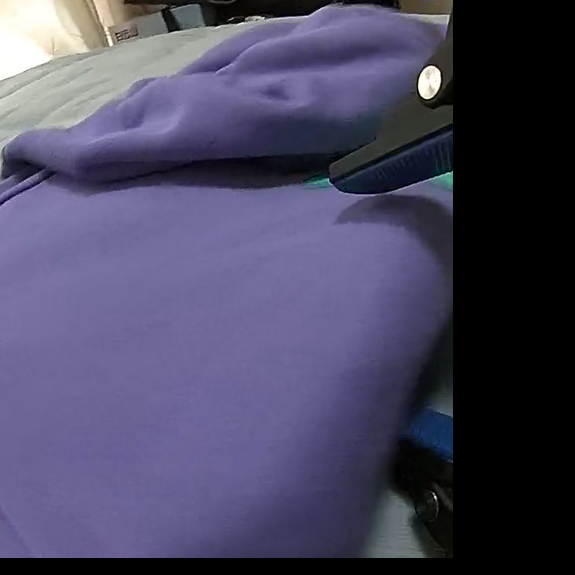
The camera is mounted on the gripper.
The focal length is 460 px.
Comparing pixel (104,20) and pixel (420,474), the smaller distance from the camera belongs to pixel (420,474).
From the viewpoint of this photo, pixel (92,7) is 126.9 cm away.
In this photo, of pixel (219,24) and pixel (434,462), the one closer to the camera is pixel (434,462).
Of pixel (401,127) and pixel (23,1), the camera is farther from pixel (23,1).
